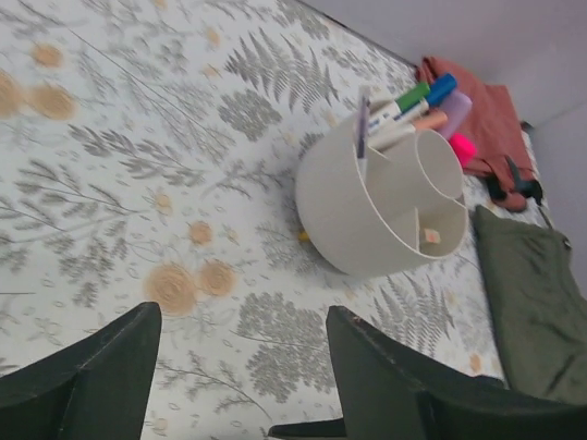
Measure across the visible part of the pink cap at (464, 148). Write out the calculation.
Real size ~ 2.5 cm
Endpoints: (456, 133), (470, 159)
Size in pixels = sqrt((470 - 456)**2 + (159 - 133)**2) = 30 px
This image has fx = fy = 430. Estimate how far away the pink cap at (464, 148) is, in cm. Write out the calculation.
Distance from the camera = focal length * real size / size in pixels = 430 * 2.5 / 30 = 35.8 cm
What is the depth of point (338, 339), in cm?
13.5
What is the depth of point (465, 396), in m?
0.07
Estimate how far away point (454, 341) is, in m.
0.49
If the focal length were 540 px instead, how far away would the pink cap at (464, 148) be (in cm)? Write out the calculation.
Distance from the camera = focal length * real size / size in pixels = 540 * 2.5 / 30 = 45.0 cm
